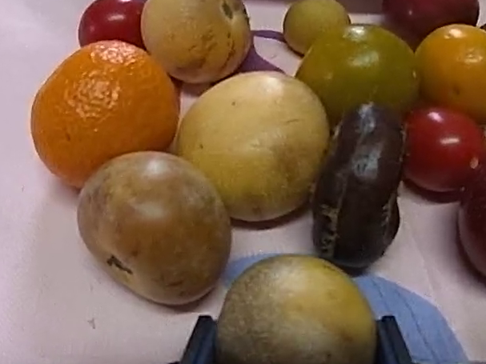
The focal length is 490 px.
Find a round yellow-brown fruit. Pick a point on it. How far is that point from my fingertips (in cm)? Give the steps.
Where the fingertips would meet: pixel (292, 330), depth ≈ 13.1 cm
Round yellow-brown fruit: pixel (294, 339), depth ≈ 9.9 cm
Forward = object depth − fingertip depth = 9.9 − 13.1 = -3.2 cm
Right of the fingertips ≈ 0.0 cm
Down from the fingertips ≈ -0.6 cm
Total distance = √(forward² + right² + down²) = √((-3.2)² + 0.0² + (-0.6)²) = 3.3 cm
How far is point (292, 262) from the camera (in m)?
0.11
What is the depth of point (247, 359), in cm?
10.1
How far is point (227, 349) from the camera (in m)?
0.10
